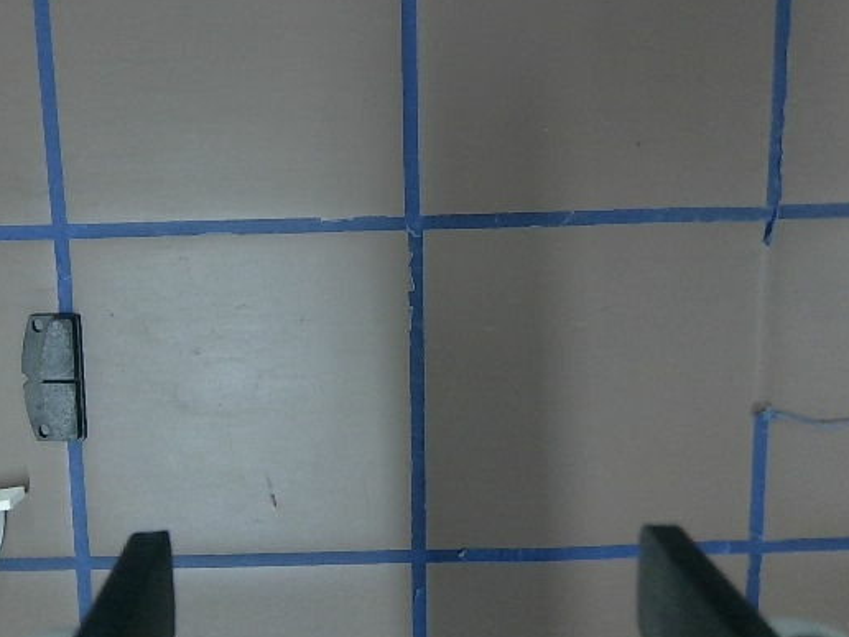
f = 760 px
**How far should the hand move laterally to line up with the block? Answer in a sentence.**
It's 0.213 m left.

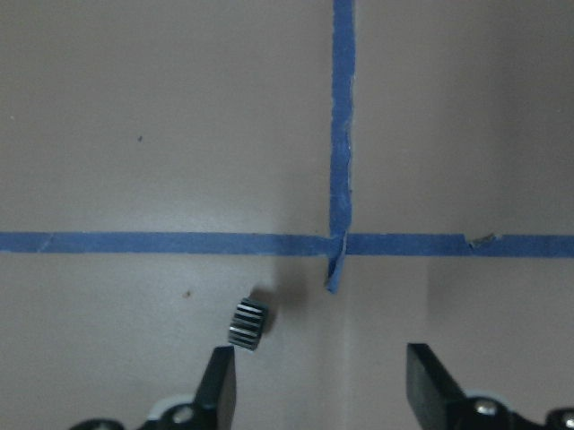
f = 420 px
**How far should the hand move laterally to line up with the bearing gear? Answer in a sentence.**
It's 0.029 m left.

